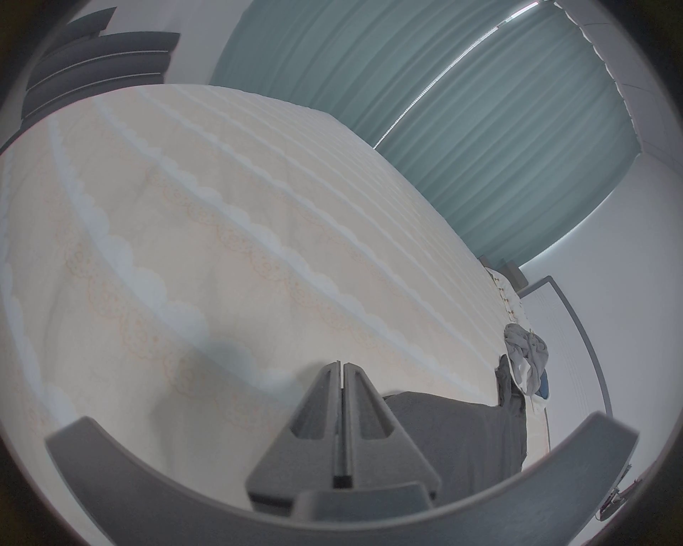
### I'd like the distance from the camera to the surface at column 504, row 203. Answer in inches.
Approx. 43.6 inches.

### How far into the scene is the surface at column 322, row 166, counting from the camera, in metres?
Approx. 0.279 metres.

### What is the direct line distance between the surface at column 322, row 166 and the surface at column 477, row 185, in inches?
Approx. 56.2 inches.

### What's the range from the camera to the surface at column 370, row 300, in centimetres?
Approx. 16.7 centimetres.

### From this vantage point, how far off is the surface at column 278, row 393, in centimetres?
Approx. 8.3 centimetres.

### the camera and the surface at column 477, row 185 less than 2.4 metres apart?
Yes.

